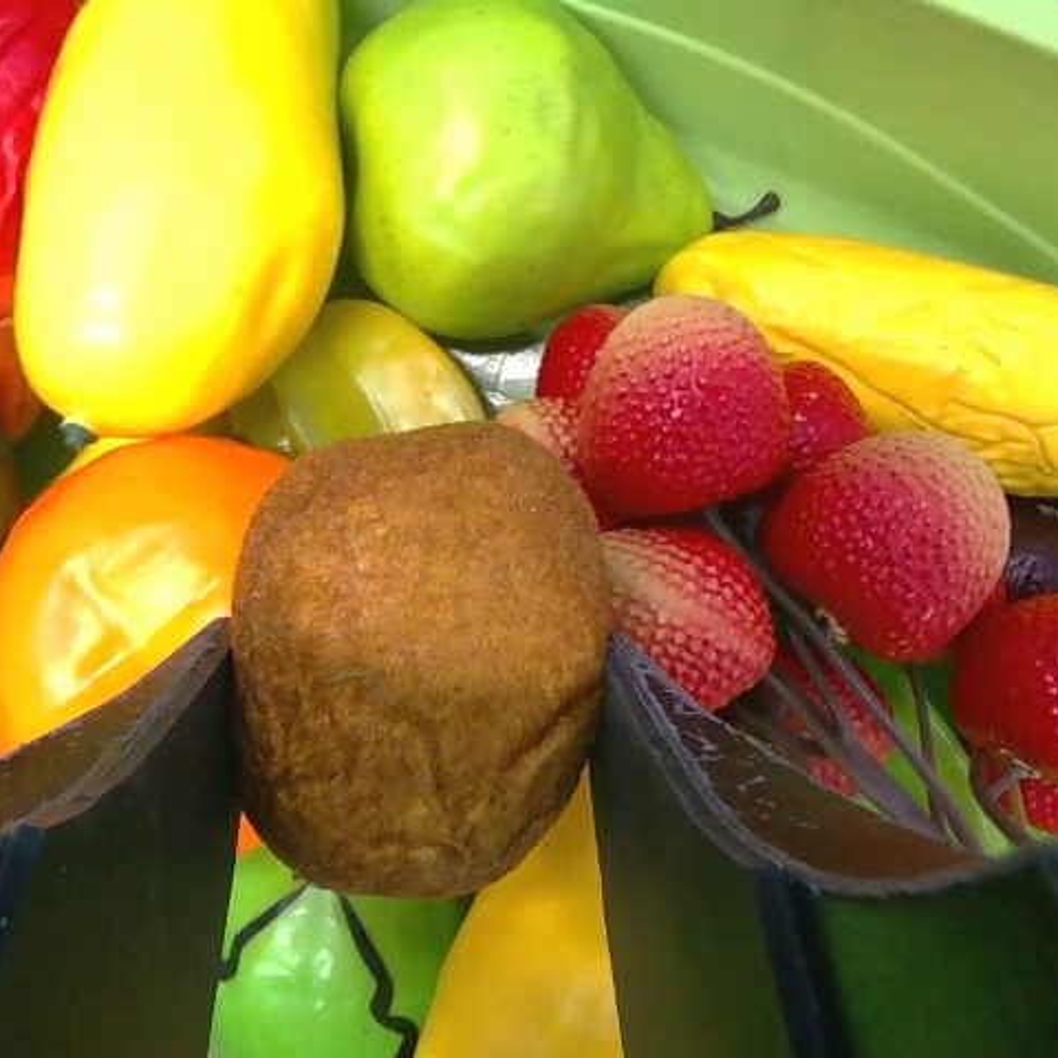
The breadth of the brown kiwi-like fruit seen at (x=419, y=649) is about 4.8 centimeters.
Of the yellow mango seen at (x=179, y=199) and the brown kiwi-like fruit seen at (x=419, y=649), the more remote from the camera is the yellow mango.
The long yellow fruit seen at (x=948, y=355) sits 19.8 centimeters from the camera.
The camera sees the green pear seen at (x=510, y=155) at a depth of 18.9 centimeters.
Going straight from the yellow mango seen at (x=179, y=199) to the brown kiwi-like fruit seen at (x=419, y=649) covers 10.6 centimeters.
